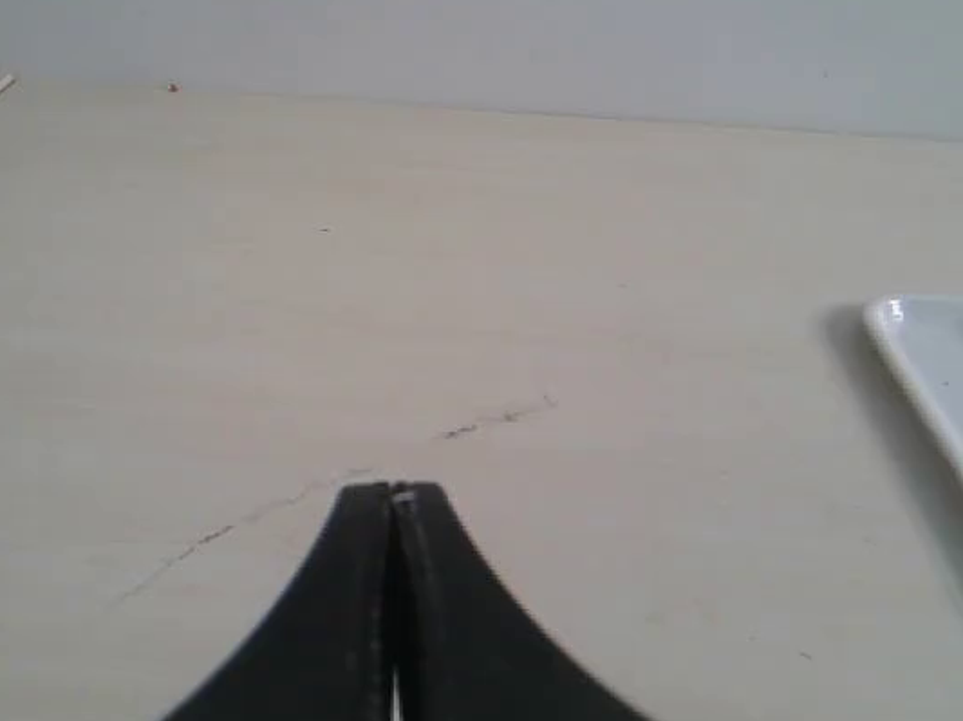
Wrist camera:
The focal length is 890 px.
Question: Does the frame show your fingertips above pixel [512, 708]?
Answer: yes

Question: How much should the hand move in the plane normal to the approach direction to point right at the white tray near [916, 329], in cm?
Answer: 25.8 right / 8.9 down

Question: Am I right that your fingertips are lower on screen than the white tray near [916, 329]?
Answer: yes

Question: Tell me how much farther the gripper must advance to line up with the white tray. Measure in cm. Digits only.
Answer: 30.4

